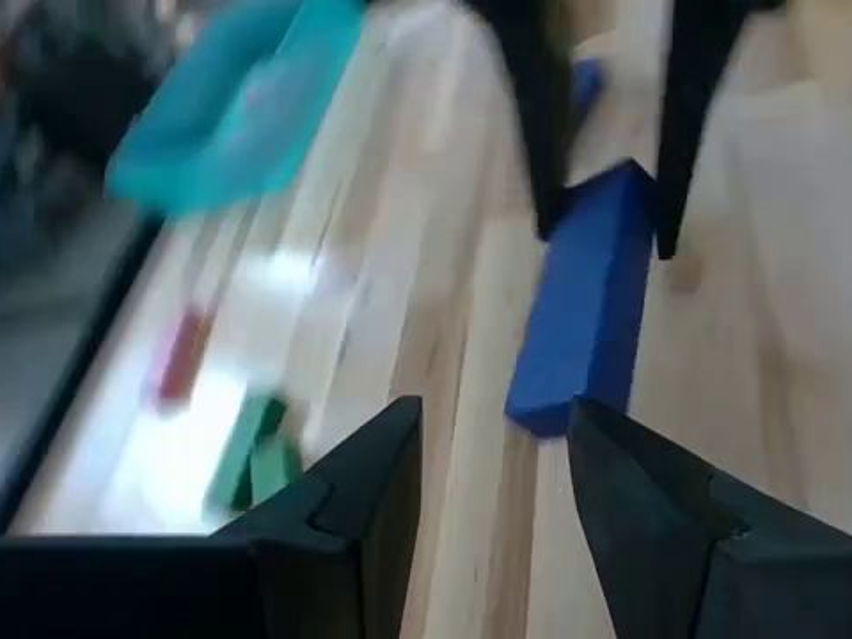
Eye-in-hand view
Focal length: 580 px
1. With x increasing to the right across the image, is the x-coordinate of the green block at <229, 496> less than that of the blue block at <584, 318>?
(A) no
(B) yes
(B)
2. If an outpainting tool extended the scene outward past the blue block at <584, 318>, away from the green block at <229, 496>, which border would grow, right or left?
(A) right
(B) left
(A)
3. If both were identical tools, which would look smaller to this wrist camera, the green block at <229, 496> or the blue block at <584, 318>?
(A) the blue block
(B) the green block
(B)
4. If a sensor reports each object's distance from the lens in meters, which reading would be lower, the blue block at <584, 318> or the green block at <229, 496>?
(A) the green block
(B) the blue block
(B)
